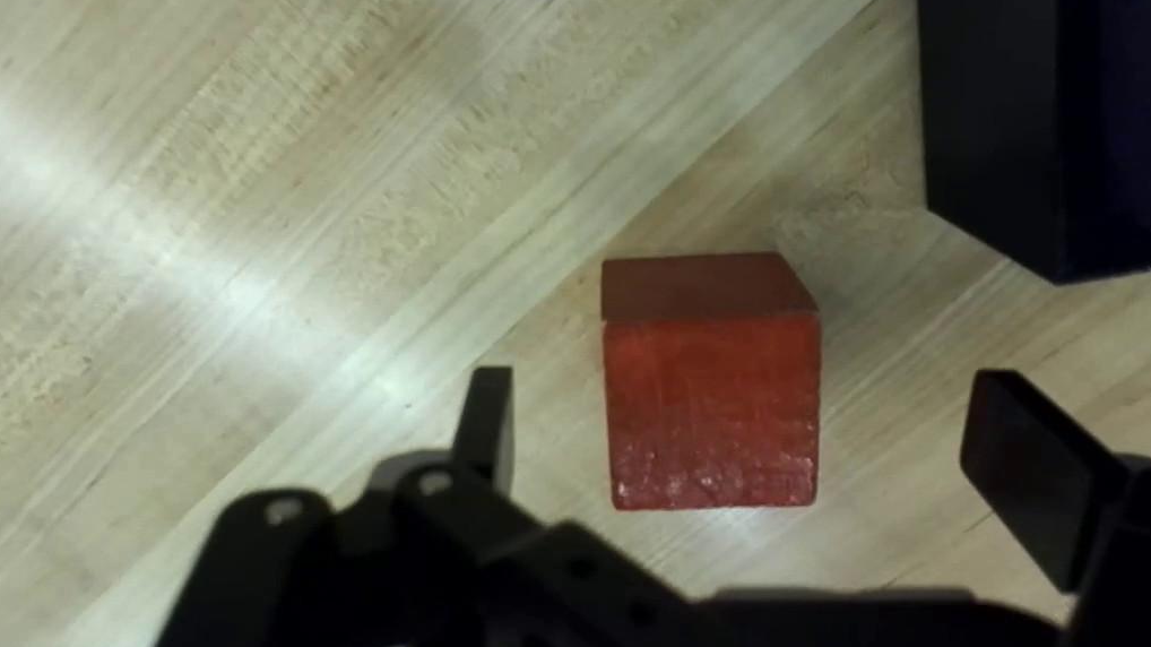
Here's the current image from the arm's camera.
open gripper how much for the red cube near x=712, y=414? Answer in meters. 0.05 meters
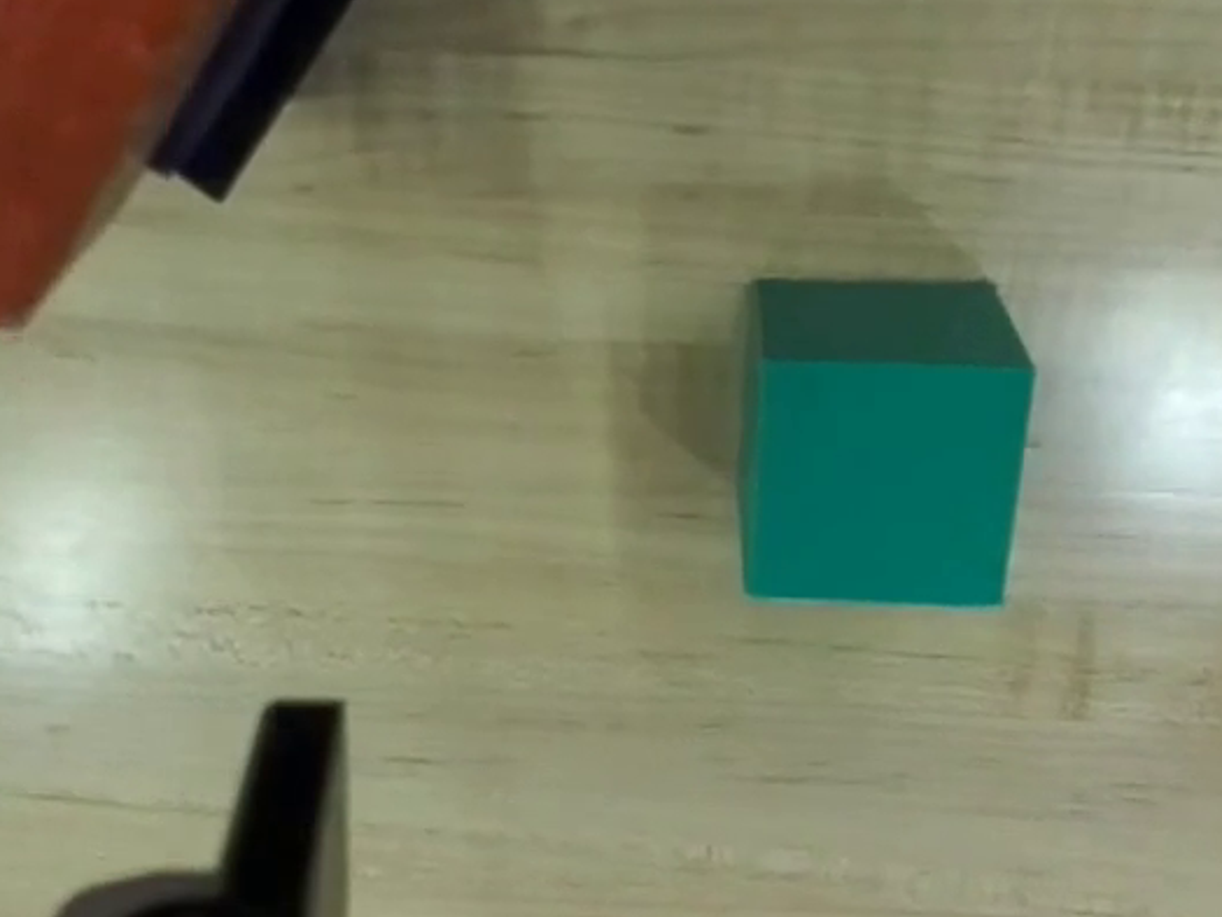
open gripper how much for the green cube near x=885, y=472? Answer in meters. 0.05 meters
